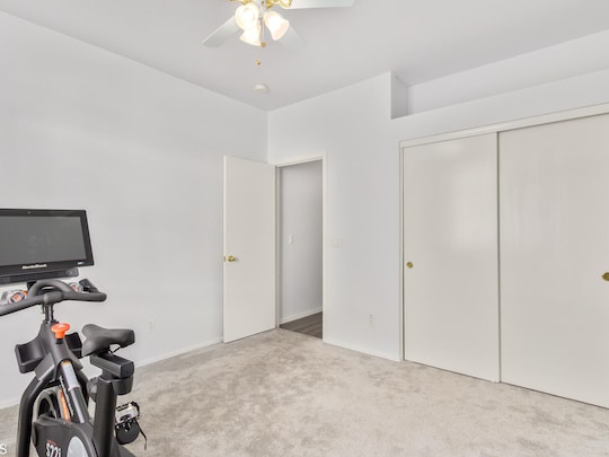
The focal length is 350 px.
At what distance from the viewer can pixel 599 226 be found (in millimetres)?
2473

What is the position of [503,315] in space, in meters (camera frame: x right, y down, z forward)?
(1.57, 0.69, 2.84)

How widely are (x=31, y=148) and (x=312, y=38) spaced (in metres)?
2.25

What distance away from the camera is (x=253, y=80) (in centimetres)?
346

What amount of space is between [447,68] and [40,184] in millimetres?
3576

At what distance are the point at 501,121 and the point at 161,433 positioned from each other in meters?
3.24

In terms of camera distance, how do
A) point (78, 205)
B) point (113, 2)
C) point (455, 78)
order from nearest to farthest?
point (113, 2) → point (78, 205) → point (455, 78)

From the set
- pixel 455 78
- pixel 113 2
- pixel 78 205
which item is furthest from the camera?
pixel 455 78

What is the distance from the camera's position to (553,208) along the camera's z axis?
8.63ft

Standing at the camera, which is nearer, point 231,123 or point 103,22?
point 103,22

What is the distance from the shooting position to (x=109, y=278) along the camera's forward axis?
286cm

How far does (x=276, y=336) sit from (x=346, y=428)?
190 centimetres

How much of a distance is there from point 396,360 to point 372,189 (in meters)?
1.64

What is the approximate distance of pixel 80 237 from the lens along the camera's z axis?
2.04 metres

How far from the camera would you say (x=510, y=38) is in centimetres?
284

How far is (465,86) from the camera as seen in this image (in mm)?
3400

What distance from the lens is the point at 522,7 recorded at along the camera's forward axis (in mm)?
2444

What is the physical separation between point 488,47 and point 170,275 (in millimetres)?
3444

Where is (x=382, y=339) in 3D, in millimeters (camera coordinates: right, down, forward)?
(751, 1068, 3406)

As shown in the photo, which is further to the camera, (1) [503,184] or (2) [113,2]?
(1) [503,184]

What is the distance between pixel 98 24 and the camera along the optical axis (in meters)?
2.47

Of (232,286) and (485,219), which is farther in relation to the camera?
(232,286)

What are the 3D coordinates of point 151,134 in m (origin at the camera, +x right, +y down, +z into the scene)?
(-1.41, -0.86, 3.16)
